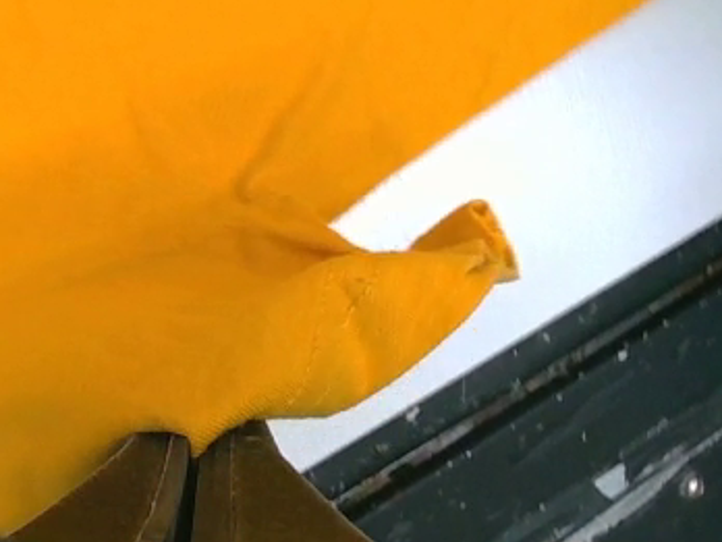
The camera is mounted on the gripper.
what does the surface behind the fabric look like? smooth and white, with a dark scuffed edge
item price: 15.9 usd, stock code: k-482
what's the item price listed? 15.9 usd
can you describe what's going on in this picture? a piece of orange-yellow fabric is bunched up and seems to be held by a brown two-fingered gripper at the bottom of the view. behind it there's a plain white surface, and a dark, scuffed edge runs diagonally across the lower right.
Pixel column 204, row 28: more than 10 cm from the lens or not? yes
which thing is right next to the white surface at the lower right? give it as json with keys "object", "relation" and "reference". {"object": "dark scuffed edge", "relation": "next to", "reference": "white surface"}
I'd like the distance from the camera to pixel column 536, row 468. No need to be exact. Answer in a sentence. Measured from the camera, pixel column 536, row 468 is 33 cm away.
